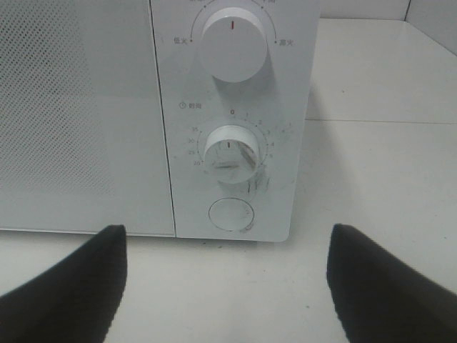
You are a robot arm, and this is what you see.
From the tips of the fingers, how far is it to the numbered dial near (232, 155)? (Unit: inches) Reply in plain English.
Looks like 4.5 inches.
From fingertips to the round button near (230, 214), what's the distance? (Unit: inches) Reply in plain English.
Roughly 6.3 inches.
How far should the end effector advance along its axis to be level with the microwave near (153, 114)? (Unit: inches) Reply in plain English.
5.2 inches or so.
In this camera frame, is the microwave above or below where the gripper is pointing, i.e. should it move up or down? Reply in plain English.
Up, in the image.
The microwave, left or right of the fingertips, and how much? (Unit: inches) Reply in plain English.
About 1.9 inches to the left.
